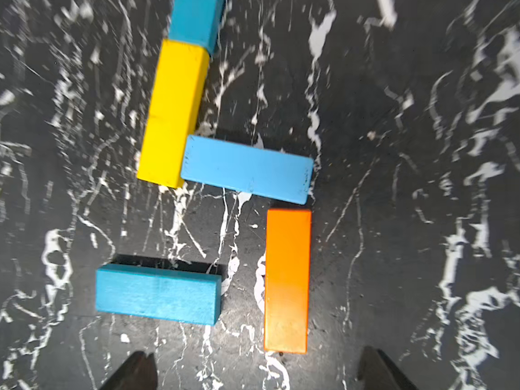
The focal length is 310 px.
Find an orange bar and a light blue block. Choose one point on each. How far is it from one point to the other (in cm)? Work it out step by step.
Orange bar: pixel (288, 223), depth ≈ 19.9 cm
Light blue block: pixel (270, 173), depth ≈ 19.9 cm
Offset in the image plane ≈ 3.2 cm
Depth offset = 19.9 - 19.9 = 0.0 cm
Distance = √(offset in the image plane² + depth offset²) = √(3.2² + 0.0²) = 3.2 cm
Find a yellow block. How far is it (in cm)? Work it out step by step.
Position in the image: (182, 66)
Edge pixels: (149, 109), (196, 118)
Apparent size = √((196 - 149)² + (118 - 109)²) = 48 px
True size ≈ 3.3 cm
Depth = focal length × true size / apparent size = 310 × 3.3 / 48 = 21.3 cm
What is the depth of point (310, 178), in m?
0.210
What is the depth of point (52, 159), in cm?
23.6
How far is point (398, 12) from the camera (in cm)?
19.6
